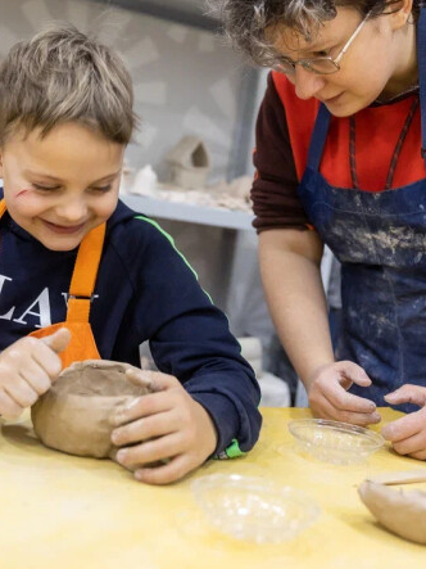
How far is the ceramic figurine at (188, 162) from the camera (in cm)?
263.1
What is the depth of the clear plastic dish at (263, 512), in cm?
70.2
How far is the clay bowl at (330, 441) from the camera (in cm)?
97.6
